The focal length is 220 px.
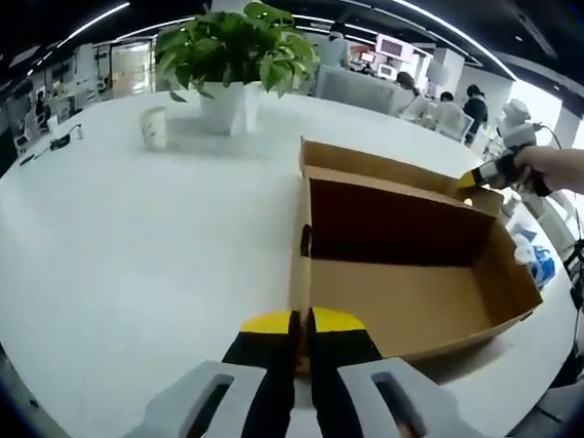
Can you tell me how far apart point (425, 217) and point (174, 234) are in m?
0.30

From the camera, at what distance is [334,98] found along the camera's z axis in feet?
3.27

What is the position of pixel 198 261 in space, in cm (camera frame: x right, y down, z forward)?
(-10.2, 4.6, 21.9)

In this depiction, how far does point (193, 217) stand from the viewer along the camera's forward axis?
263 mm

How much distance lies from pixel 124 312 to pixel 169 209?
0.15 meters

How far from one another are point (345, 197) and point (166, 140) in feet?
1.44

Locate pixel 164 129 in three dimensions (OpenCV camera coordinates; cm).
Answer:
(-27.4, -18.9, 38.0)

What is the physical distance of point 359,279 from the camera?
220mm

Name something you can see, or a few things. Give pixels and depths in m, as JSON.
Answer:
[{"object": "shoe box", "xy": [412, 275], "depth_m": 0.227}, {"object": "potted plant", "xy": [231, 53], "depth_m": 0.309}, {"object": "white bench", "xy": [134, 244], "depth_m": 0.217}]

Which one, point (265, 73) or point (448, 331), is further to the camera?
point (265, 73)

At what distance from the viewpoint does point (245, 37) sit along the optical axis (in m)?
0.29

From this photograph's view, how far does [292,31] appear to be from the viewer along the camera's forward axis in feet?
1.17

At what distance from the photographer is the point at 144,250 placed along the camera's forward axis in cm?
21.4

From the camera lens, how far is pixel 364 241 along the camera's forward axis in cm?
24.0

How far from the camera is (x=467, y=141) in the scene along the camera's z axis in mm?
2357

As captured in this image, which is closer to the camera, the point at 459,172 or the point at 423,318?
the point at 423,318

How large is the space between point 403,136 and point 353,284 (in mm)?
679

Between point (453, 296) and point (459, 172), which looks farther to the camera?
point (459, 172)
